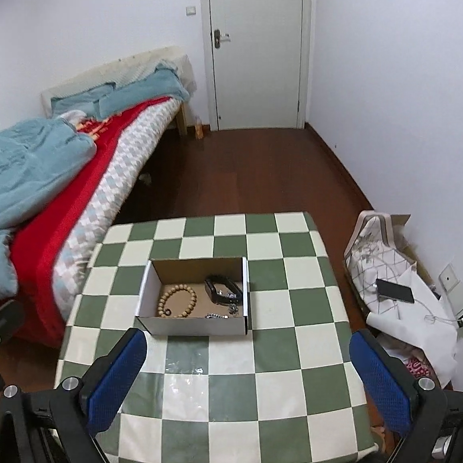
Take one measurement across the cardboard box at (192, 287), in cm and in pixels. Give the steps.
True span: about 13.9 cm
Edges: (192, 259), (192, 335)
Apparent span = 335 - 259 = 76 px
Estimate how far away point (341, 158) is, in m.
1.60
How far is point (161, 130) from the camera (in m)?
1.26
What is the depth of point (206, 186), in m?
1.53
